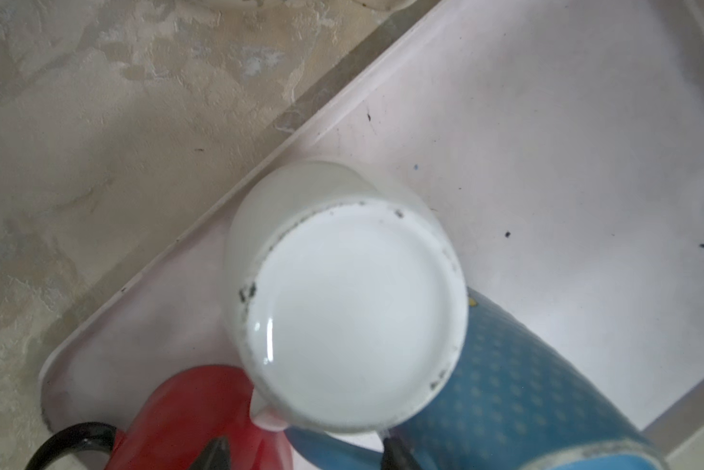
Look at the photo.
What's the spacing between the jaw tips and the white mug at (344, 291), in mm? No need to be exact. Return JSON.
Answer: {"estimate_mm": 50}
